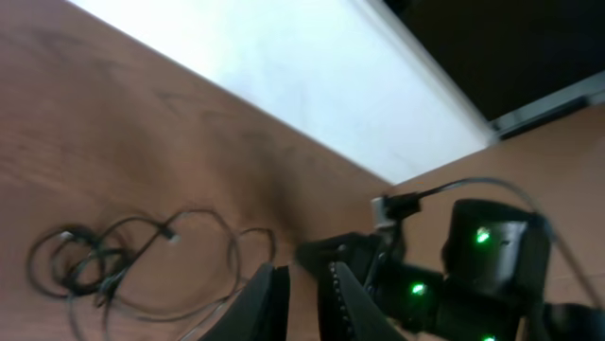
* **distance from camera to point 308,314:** 68.0 cm
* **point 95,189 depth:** 47.4 cm
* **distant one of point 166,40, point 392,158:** point 392,158
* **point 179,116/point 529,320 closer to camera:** point 529,320
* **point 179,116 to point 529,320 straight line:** 62.8 cm
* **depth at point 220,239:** 59.6 cm
